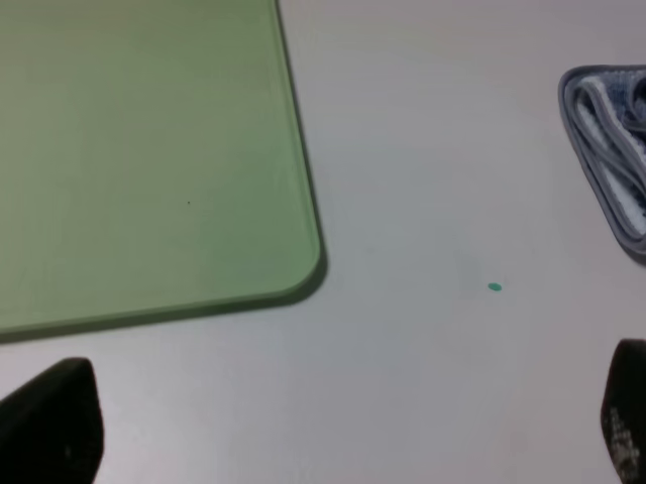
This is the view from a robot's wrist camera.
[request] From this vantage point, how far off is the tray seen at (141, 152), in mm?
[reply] Maybe 449 millimeters.
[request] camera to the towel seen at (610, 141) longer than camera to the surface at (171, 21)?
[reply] No
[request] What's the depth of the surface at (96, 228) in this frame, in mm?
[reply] Depth: 413 millimeters.
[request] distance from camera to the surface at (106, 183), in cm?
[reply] Around 43.3 centimeters.
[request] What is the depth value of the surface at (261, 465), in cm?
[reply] That's 33.8 centimeters.
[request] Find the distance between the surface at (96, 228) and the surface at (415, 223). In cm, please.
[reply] Just about 21.7 centimeters.
